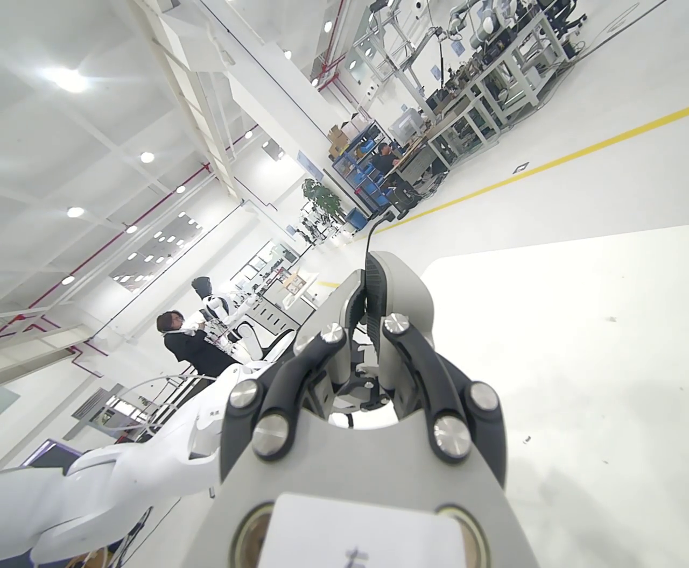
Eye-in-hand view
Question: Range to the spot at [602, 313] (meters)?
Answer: The spot at [602, 313] sits about 0.352 meters away.

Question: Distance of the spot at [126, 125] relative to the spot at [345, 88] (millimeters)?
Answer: Just about 4660 millimeters.

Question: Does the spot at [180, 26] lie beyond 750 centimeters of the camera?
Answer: no

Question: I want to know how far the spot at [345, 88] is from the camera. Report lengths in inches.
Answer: It's 238.0 inches away.

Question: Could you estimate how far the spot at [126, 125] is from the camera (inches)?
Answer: The spot at [126, 125] sits about 176.1 inches away.

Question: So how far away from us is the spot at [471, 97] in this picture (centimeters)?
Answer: It's 328.7 centimeters away.

